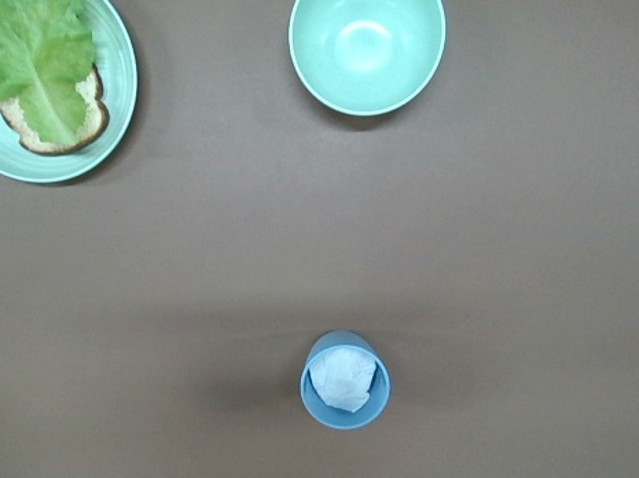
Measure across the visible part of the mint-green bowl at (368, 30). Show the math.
Physical size ≈ 13.5 cm
Opposite edges: (290, 43), (443, 43)
Size in the image = 443 - 290 = 153 px
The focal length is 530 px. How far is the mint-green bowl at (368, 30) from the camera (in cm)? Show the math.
Distance from the camera = focal length · physical size / size in the image = 530 · 13.5 / 153 = 46.8 cm
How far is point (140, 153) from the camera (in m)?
0.537
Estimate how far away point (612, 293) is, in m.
0.551
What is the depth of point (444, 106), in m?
0.520
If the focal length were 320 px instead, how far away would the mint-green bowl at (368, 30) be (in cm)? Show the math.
Distance from the camera = focal length · physical size / size in the image = 320 · 13.5 / 153 = 28.2 cm
